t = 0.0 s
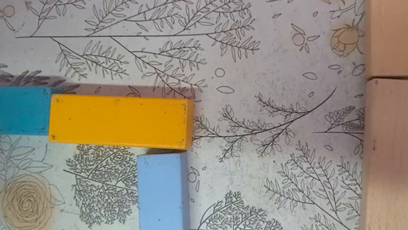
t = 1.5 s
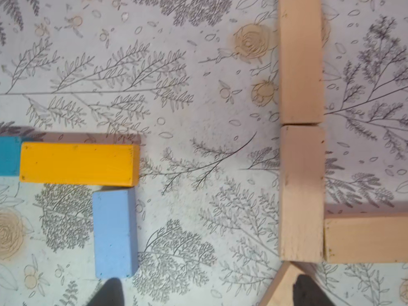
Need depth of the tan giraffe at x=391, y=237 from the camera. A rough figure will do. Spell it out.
Nineteen centimetres
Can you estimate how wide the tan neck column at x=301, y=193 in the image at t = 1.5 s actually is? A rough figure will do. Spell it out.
Three centimetres
